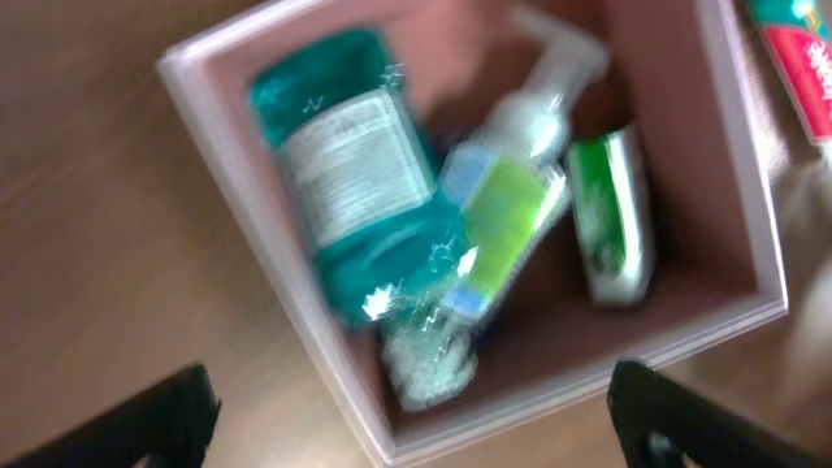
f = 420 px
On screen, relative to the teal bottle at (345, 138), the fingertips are lower.
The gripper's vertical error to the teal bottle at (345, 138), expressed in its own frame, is 0.026 m up.
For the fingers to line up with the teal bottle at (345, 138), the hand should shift 0.034 m left.
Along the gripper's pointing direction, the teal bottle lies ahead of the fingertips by 0.127 m.
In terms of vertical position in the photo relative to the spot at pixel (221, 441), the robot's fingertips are further up.
